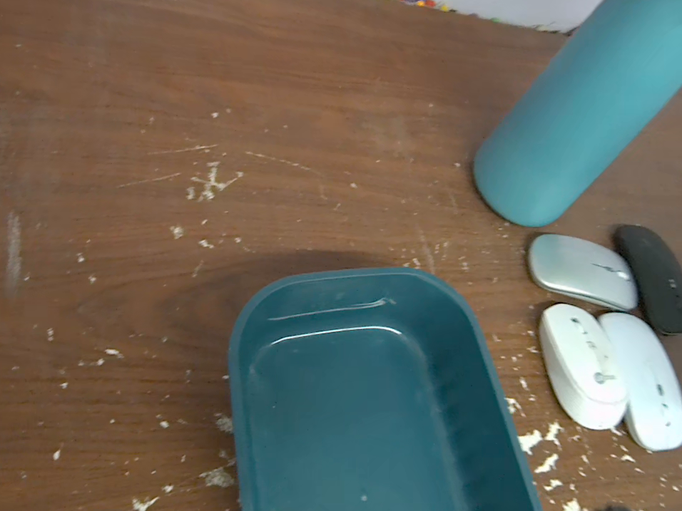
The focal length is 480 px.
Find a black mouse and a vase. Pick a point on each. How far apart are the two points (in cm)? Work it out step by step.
Black mouse: pixel (665, 294), depth: about 44.5 cm
Vase: pixel (632, 53), depth: about 31.6 cm
Offset across the image: about 18.9 cm
Depth offset = 44.5 - 31.6 = 12.9 cm
Total distance = sqrt(offset across the image^2 + depth offset^2) = sqrt(18.9^2 + 12.9^2) = 22.9 cm
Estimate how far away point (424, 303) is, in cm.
33.5
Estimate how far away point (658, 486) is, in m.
0.378
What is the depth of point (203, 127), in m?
0.405
